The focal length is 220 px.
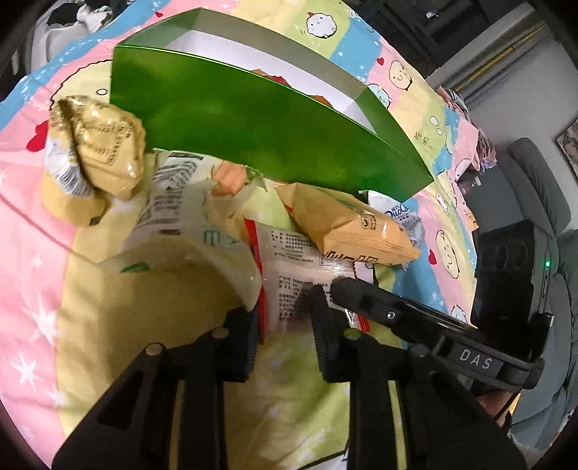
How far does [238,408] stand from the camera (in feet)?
0.272

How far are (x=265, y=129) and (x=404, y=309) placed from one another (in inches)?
5.21

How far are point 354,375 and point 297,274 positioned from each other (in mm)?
69

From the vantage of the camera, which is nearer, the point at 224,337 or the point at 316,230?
the point at 224,337

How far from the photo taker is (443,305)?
232 millimetres

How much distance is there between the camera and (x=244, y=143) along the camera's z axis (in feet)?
0.422

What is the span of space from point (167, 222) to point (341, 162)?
12.7cm

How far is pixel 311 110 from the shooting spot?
111 millimetres

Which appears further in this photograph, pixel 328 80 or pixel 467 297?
pixel 467 297

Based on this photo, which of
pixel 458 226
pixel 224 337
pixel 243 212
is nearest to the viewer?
pixel 224 337

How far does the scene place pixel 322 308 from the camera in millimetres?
96

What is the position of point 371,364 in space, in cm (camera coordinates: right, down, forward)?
(2.7, 4.2, 6.1)

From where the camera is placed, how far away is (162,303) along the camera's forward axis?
9.1 cm

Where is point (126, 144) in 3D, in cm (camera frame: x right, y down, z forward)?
(-7.3, -4.1, 7.3)

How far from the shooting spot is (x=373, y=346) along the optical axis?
0.070 metres

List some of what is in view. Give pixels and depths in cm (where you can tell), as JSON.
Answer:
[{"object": "open green box", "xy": [253, 137], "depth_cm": 12.5}, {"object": "gold bag", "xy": [97, 144]}, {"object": "grey chair", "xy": [534, 188]}, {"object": "cartoon-print bedspread", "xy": [43, 289]}, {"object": "tan packet", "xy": [346, 224], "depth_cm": 11.3}, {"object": "pale green-and-white bag", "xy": [180, 224], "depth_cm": 7.9}]

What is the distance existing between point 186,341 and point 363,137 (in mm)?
159

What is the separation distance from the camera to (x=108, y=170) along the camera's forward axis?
7.1cm
